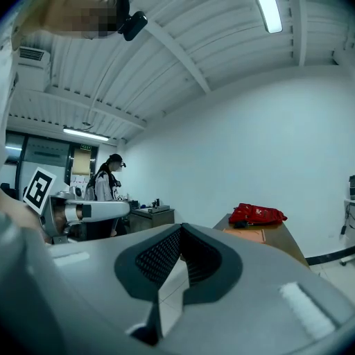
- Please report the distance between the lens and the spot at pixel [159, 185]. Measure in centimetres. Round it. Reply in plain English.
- The depth of the spot at pixel [159, 185] is 203 centimetres.
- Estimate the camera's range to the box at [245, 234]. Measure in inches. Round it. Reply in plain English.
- The box at [245, 234] sits 19 inches from the camera.
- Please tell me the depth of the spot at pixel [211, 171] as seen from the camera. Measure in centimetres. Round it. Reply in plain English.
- The spot at pixel [211, 171] appears at a camera distance of 138 centimetres.
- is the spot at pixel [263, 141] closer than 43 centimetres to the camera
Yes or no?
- no
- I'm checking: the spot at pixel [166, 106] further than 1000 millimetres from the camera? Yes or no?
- yes
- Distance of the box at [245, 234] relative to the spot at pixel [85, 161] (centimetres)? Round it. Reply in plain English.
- Straight-line distance, the spot at pixel [85, 161] to the box at [245, 234]: 422 centimetres.
